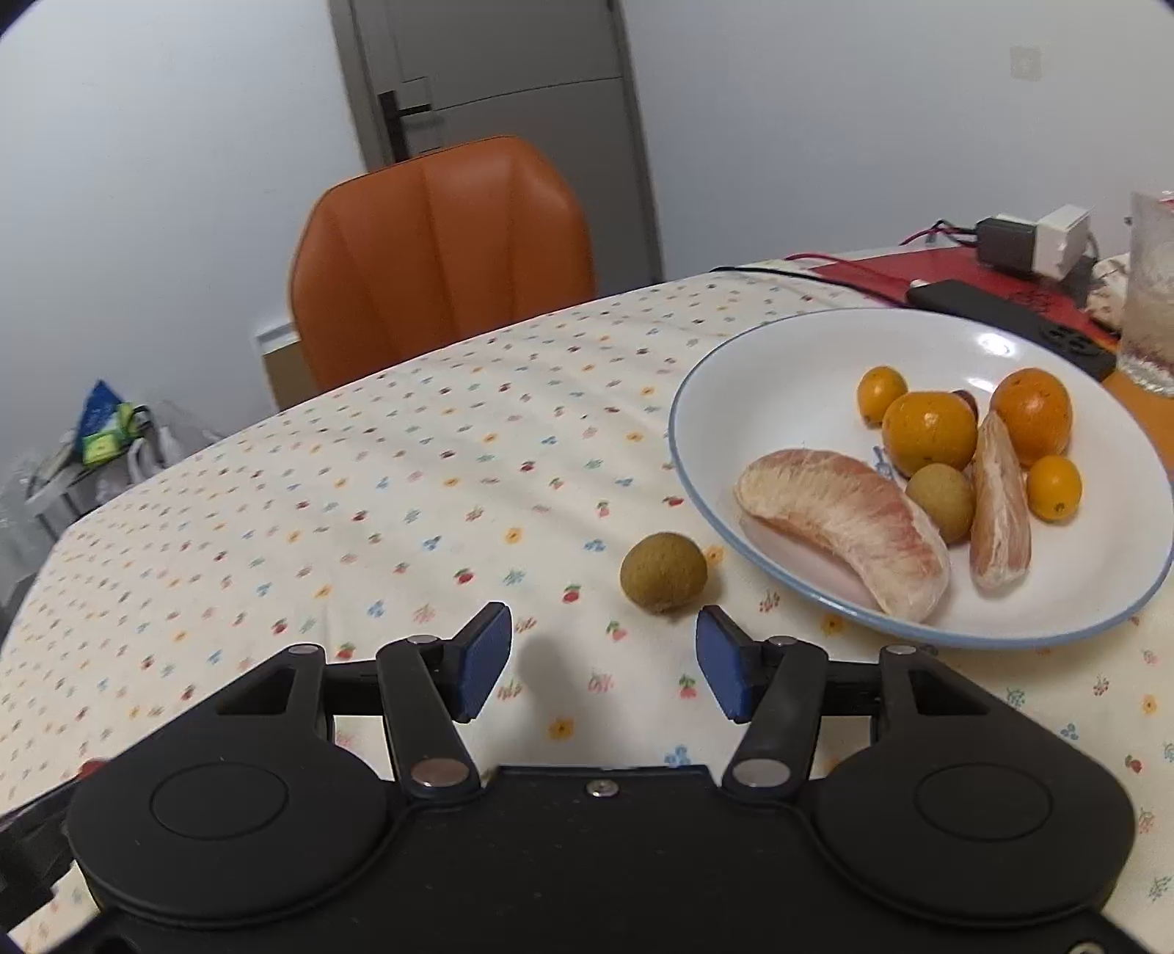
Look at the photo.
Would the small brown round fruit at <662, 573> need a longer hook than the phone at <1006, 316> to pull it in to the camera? no
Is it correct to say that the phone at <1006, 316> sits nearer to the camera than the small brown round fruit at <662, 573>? no
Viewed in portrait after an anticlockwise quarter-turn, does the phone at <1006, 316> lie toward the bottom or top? top
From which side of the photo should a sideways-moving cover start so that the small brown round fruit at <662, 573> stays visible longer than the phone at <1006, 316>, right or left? right
